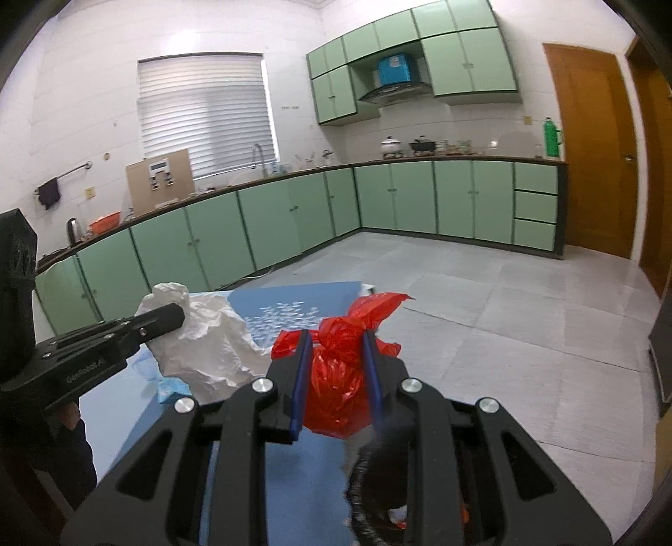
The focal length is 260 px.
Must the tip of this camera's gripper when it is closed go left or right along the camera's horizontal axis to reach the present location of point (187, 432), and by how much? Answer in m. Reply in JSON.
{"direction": "left", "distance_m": 0.043}

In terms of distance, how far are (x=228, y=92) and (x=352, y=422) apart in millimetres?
2864

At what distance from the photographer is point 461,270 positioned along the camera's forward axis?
5.377ft

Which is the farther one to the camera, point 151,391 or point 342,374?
point 151,391

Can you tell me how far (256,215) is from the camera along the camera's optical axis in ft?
6.414

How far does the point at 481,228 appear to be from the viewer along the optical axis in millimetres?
1911

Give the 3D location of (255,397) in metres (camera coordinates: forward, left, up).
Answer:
(0.070, 0.025, -0.038)

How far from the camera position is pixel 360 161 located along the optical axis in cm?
309.5

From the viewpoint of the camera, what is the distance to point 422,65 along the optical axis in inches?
77.07

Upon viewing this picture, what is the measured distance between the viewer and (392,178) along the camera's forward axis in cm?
234.8

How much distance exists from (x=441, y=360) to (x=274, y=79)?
3.074 m

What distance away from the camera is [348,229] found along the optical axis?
8.989ft

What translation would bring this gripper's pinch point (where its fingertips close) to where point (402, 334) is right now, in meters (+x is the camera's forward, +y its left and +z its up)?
(1.034, -0.305, -0.242)

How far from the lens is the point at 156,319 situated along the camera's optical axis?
0.453ft

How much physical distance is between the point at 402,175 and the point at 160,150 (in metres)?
2.256

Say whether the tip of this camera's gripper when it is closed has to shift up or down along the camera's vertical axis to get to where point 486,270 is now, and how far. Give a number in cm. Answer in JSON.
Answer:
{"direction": "up", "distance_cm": 6.6}

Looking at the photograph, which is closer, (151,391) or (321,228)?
(151,391)

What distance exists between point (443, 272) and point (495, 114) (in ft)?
5.588

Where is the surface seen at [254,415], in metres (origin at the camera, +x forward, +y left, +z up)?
(0.064, 0.024, -0.040)

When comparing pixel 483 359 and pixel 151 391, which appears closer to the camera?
pixel 151 391

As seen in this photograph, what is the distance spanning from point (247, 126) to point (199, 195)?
3.634 feet

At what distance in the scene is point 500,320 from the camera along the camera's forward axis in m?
1.086

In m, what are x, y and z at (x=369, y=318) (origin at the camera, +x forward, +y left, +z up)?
(0.136, -0.017, -0.023)

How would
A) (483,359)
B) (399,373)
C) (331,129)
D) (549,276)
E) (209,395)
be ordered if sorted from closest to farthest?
(399,373)
(209,395)
(483,359)
(549,276)
(331,129)

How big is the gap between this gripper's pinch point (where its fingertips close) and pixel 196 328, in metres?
0.111

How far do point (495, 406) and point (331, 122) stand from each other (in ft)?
10.825

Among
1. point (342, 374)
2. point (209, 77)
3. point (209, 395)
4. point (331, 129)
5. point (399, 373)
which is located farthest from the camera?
point (331, 129)
